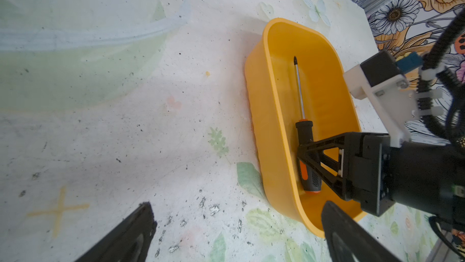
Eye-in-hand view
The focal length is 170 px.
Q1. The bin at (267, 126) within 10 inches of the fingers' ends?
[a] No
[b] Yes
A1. b

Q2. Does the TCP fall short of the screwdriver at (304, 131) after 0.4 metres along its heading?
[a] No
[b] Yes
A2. a

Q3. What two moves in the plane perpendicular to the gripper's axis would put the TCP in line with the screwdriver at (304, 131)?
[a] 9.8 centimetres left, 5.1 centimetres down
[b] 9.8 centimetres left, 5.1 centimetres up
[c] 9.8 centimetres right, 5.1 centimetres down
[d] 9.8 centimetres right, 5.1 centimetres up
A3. c

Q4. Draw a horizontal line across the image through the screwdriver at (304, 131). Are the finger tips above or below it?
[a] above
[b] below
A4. b

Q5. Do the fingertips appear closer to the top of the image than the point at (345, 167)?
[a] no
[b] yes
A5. a

